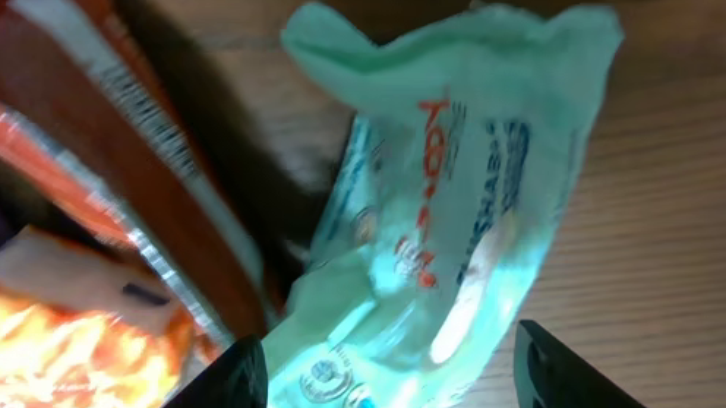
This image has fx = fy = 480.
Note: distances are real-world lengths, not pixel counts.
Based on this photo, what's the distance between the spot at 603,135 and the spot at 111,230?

approx. 12.8 centimetres

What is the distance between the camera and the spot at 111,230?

approx. 10.9 centimetres

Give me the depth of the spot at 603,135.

approx. 12.9 centimetres

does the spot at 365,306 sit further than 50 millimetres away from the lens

yes

